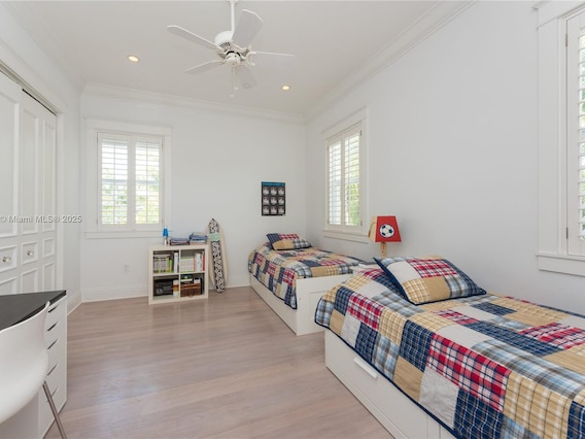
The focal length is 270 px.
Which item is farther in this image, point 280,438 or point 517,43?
point 517,43

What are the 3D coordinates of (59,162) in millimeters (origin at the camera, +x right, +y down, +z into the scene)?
(-2662, -653, 2931)

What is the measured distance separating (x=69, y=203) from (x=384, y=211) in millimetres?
3775

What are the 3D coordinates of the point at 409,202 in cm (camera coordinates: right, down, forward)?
(117, -17, 278)

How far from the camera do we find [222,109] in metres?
4.26

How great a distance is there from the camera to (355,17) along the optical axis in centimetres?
244

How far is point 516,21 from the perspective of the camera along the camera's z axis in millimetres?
1905

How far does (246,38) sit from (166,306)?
3.17 metres

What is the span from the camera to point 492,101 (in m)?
2.05

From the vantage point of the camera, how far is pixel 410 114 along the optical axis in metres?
2.74

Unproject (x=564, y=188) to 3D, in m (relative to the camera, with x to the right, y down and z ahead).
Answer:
(1.60, -0.19, 1.68)

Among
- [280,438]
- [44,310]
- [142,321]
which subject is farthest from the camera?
[142,321]

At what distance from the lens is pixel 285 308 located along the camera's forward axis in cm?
296

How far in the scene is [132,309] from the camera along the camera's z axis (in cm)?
328

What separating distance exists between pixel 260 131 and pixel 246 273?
2427 millimetres

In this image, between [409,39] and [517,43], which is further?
[409,39]

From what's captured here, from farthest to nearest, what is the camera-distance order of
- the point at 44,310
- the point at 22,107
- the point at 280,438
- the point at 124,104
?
the point at 124,104, the point at 22,107, the point at 280,438, the point at 44,310

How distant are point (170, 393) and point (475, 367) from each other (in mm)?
1770

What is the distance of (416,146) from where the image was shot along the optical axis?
2683mm

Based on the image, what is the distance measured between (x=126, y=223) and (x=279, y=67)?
3.01 meters

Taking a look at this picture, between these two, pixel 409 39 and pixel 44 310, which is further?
pixel 409 39

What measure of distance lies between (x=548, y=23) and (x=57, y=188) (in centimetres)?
448

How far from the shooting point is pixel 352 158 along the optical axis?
144 inches
